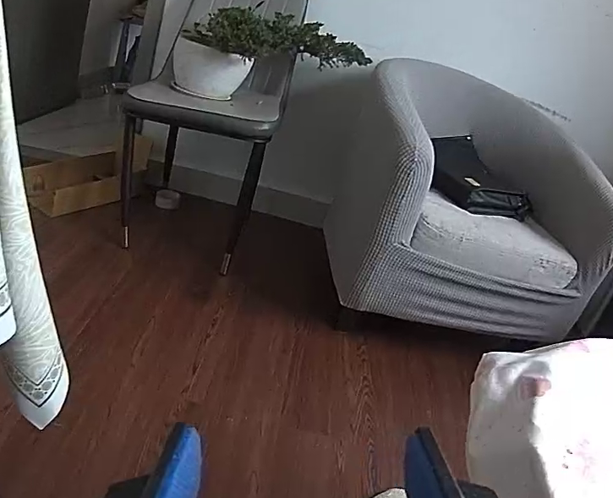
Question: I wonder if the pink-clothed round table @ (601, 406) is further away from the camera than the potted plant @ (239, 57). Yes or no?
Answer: No

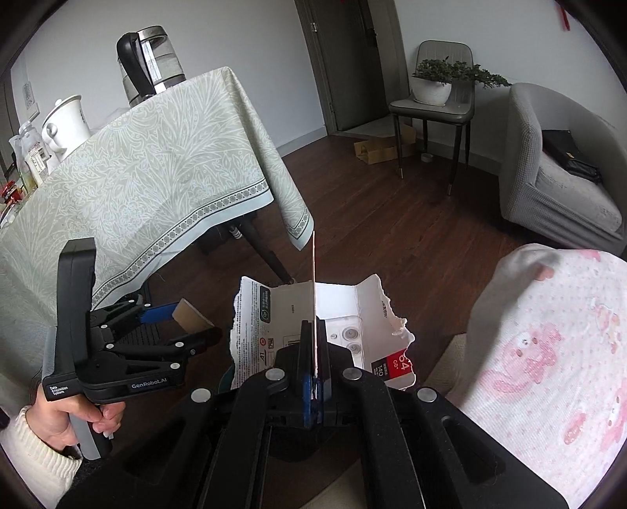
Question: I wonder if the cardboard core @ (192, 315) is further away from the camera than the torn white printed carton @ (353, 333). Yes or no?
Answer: Yes

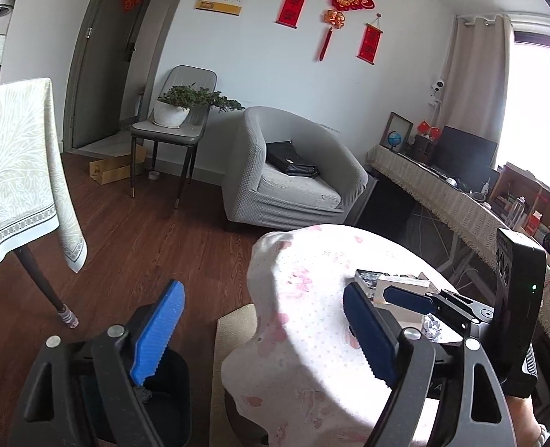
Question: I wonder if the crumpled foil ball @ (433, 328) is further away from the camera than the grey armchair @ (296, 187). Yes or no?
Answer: No

